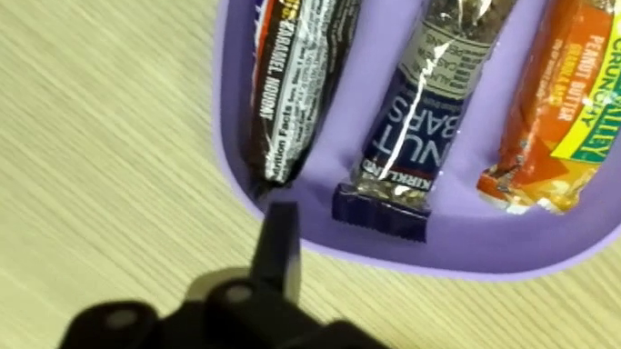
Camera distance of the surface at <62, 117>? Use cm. about 30.0 cm
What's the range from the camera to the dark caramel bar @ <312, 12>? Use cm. about 24.6 cm
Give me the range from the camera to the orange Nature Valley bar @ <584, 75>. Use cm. about 24.0 cm
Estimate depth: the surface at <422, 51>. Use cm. about 24.8 cm
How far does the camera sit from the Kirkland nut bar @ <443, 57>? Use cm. about 24.4 cm
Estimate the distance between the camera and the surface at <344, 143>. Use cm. about 29.3 cm
